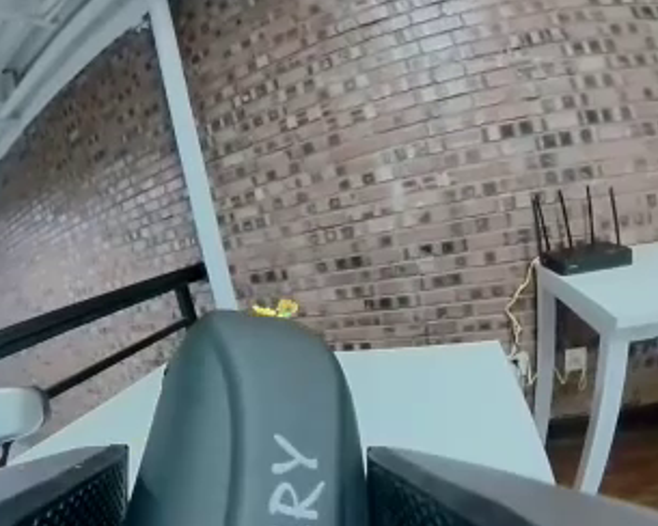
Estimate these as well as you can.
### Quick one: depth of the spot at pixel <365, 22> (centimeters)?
About 112.2 cm

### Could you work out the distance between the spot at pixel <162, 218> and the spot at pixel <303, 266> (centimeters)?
About 78.7 cm

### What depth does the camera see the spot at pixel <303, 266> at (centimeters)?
About 135.9 cm

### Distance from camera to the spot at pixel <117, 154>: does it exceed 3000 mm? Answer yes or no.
No

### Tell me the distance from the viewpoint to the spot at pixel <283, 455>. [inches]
About 2.6 in

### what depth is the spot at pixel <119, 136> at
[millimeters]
About 1499 mm

